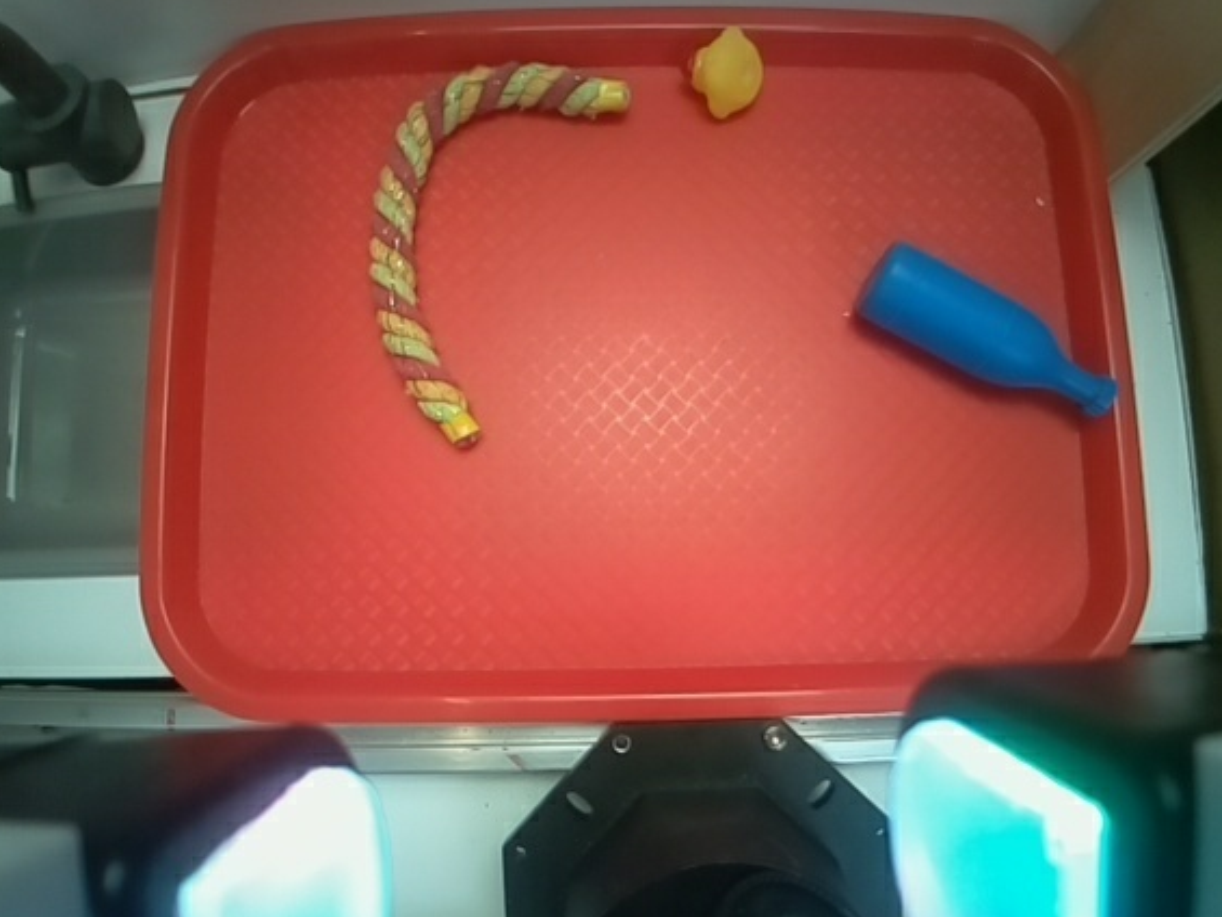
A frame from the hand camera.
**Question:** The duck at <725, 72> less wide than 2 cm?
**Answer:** Nope

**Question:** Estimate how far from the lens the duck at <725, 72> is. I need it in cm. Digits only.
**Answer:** 29.3

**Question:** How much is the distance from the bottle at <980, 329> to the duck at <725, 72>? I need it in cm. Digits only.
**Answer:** 15.1

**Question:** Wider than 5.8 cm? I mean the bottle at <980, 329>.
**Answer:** Nope

